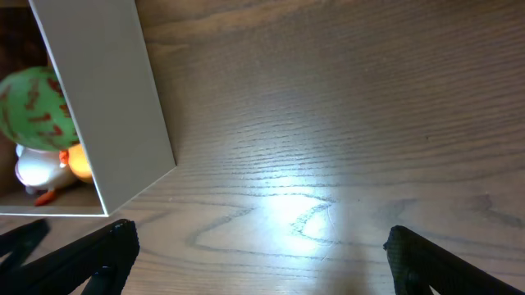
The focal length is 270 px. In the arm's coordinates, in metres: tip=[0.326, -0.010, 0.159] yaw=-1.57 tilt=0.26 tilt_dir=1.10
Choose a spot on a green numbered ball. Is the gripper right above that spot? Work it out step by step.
Green numbered ball: pixel (37, 125)
Going straight down, the gripper lands at: (303, 129)
Gap right in the image: about -0.201 m
Gap up in the image: about 0.014 m
Image right, in the arm's axes = (cos(yaw), sin(yaw)) = (cos(-1.57), sin(-1.57)) = (0.001, -1.000)
Image up, in the arm's axes = (-sin(yaw), cos(yaw)) = (1.000, 0.001)
Move = gap right * image right + gap up * image up = -0.201 * (0.001, -1.000) + 0.014 * (1.000, 0.001) = (0.014, 0.201) m
Goal = tip + move = (0.326, -0.010) + (0.014, 0.201) = (0.340, 0.191) m
Length of the move = sqrt(0.014^2 + 0.201^2) = 0.201 m
Lined up (within 0.02 m)? 0.201 >= 0.02, so no
